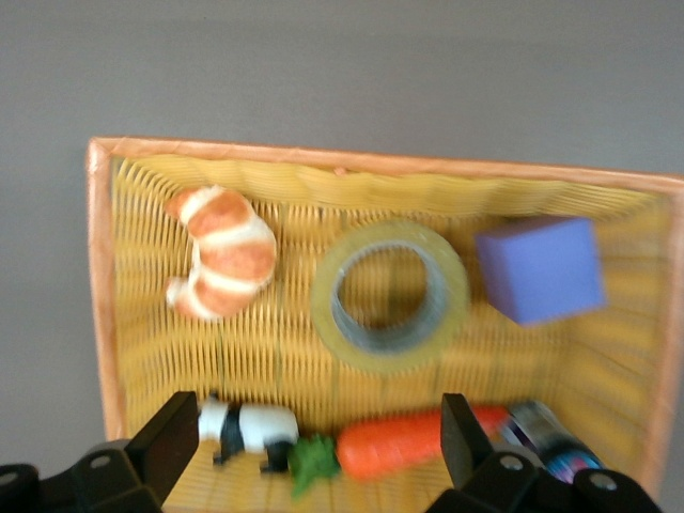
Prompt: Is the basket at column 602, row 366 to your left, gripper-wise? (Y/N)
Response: N

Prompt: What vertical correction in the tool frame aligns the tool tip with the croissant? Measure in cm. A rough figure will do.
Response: It's 6cm up.

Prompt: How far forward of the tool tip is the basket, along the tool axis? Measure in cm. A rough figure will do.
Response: 16cm forward.

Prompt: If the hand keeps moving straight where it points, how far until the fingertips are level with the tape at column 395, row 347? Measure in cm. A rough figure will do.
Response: 14cm more.

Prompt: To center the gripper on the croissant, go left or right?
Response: Left, no doubt.

